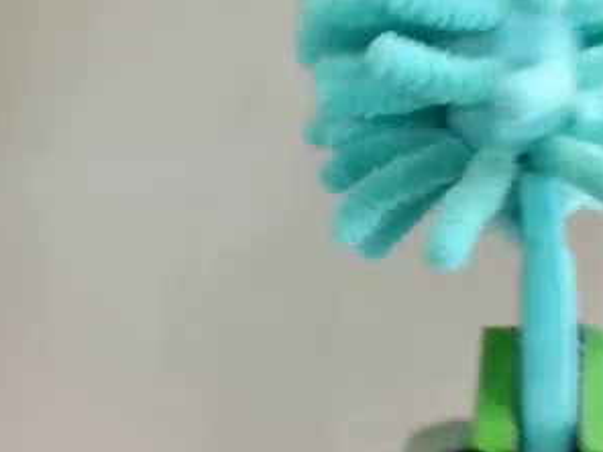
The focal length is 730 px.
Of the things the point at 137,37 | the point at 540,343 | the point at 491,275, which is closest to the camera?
the point at 540,343

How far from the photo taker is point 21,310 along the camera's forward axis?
0.375 meters

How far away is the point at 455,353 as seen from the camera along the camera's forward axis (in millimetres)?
675

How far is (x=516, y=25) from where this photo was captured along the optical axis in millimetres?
132

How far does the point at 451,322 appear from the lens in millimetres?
667

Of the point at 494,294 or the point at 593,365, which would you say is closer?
the point at 593,365

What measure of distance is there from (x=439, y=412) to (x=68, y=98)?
44.7 centimetres

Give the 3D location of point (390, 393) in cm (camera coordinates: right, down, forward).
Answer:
(7.6, 14.2, 60.8)

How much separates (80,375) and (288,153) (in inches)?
8.25

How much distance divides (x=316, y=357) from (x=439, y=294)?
6.40 inches

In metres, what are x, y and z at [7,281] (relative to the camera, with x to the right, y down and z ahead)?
(-0.156, 0.031, 0.369)

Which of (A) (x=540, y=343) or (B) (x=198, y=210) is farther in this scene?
(B) (x=198, y=210)

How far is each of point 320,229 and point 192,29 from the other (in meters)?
0.174

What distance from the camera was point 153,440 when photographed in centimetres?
43.9

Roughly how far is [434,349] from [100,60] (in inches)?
15.76

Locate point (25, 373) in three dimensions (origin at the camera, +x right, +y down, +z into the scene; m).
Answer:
(-0.150, 0.082, 0.378)

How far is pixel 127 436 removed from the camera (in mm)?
425

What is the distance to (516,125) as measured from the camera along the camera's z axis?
0.130 m

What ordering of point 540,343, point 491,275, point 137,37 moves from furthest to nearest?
point 491,275
point 137,37
point 540,343

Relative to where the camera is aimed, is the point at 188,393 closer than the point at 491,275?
Yes

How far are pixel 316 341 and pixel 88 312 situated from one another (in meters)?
0.192

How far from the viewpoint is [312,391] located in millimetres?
539

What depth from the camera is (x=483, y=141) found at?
0.448ft
